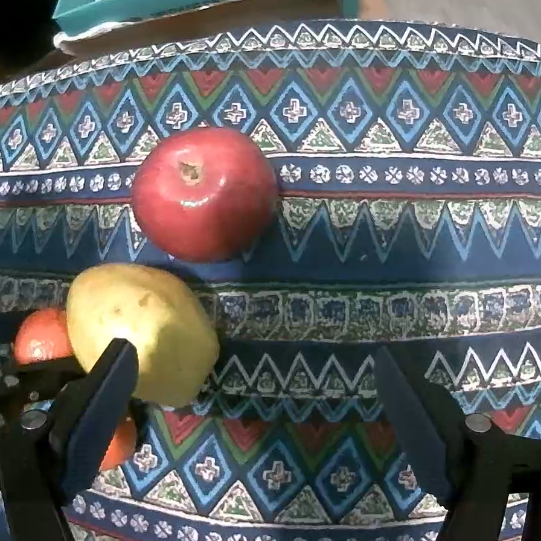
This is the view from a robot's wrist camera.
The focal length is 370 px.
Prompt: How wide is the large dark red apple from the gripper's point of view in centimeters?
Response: The estimated width of the large dark red apple is 6.5 centimetres.

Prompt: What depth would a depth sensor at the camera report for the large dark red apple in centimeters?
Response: The large dark red apple has a depth from the camera of 15.6 centimetres.

